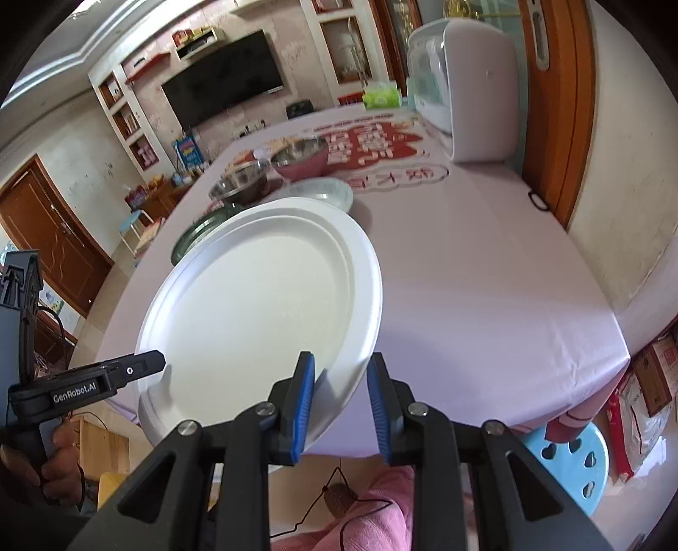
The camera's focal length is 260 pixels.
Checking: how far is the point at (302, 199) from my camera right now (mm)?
196 mm
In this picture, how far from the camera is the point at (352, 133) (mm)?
633 mm
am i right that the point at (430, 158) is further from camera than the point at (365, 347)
yes
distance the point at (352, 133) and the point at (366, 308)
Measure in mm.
682 mm
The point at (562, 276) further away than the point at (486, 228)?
no
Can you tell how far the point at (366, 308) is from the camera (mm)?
127 mm
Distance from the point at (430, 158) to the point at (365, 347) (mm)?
475 mm
